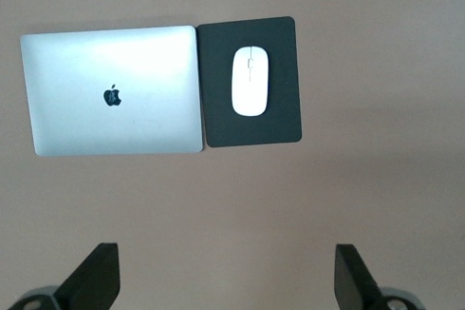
Does a leftward nudge carry the laptop away from the centre or toward the centre of the image?
Answer:
Away from the centre
If the mouse were stacked directly on top of the laptop, which way would the mouse have to shift sideways in the image: left or right?
Answer:
Left
